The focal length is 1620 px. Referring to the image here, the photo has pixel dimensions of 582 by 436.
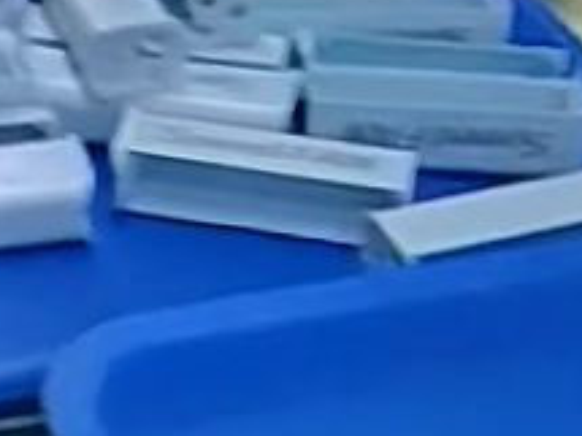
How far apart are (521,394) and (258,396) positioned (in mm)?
78

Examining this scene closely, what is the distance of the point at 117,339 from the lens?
0.46 metres

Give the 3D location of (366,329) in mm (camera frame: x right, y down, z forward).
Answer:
(22, 33, 481)

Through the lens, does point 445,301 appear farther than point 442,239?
No

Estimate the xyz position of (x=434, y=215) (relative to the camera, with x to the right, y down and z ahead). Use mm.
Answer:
(48, -1, 544)

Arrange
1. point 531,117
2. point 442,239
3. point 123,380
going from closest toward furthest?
point 123,380 < point 442,239 < point 531,117

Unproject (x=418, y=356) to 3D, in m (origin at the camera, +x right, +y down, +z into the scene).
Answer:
(0.037, 0.041, 0.482)

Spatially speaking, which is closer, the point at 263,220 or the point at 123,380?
the point at 123,380

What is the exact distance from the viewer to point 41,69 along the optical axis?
1.970 ft

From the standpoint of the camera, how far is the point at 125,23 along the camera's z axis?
0.58m

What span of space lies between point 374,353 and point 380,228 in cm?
6.7

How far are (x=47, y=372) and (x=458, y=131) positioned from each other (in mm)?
201

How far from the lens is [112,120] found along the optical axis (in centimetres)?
59.2

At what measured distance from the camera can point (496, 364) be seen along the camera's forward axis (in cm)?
48.3

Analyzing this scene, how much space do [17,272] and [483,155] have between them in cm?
17.2

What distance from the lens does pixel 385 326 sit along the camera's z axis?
1.575 ft

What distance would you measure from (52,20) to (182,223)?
0.12 metres

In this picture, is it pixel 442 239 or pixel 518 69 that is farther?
pixel 518 69

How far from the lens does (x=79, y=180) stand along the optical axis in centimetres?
54.4

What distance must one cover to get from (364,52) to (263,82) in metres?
0.05

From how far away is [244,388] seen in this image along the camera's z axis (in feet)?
1.56

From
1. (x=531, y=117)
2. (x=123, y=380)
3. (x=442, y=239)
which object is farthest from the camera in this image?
(x=531, y=117)

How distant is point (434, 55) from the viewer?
2.051ft
